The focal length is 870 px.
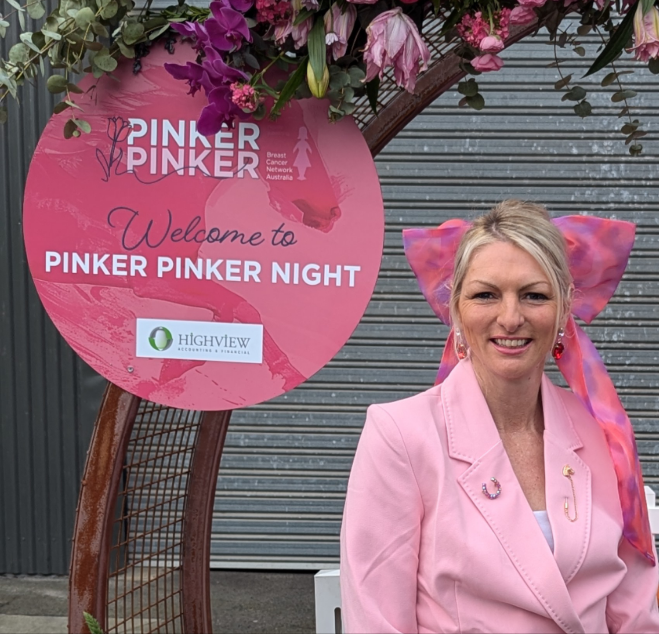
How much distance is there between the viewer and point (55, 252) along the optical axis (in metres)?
1.96

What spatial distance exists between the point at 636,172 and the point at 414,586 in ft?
11.1

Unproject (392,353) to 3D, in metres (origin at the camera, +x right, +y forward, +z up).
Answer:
(0.34, 4.67, -0.19)

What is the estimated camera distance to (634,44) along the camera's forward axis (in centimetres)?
170

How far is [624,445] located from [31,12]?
1.58 metres

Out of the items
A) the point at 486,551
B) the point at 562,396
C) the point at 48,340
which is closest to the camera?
the point at 486,551

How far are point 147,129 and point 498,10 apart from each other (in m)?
0.80

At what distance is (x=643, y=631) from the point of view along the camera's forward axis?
71.5 inches

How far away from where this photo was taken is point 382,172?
15.1 feet

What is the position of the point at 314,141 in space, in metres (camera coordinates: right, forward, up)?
(-0.03, 1.92, 0.39)

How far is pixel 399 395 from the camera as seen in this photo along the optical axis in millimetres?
4707

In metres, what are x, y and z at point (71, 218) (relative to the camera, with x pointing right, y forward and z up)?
(-0.58, 1.95, 0.22)

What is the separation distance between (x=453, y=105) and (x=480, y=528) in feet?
10.6

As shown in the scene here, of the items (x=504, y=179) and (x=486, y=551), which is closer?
(x=486, y=551)

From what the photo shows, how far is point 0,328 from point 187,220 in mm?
2864

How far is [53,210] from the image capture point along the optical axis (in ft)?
6.42

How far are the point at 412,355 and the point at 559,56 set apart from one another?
5.68 ft

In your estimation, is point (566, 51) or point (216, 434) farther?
point (566, 51)

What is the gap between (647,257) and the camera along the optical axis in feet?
14.9

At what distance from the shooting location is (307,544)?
15.7 ft

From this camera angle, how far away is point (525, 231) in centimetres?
181

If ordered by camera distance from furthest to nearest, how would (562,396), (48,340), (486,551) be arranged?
(48,340)
(562,396)
(486,551)
